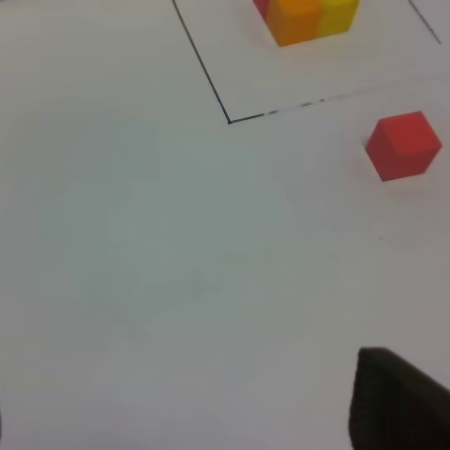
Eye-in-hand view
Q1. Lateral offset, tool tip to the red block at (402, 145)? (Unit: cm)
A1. 19.1 to the right

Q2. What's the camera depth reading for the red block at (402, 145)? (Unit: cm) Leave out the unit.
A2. 46.5

